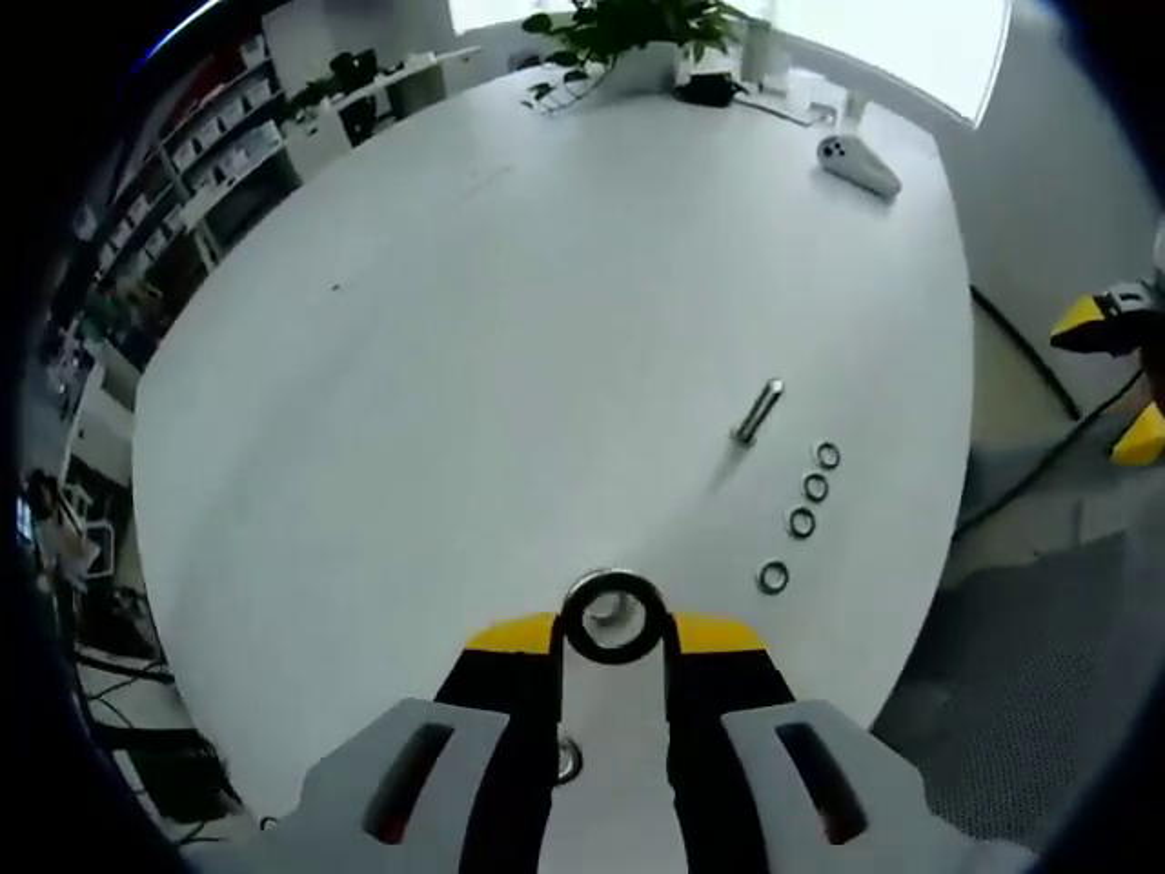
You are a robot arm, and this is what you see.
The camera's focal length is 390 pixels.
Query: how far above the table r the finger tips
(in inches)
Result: 3 inches
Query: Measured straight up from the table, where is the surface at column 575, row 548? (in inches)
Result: 0 inches
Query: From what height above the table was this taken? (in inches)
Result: 8 inches
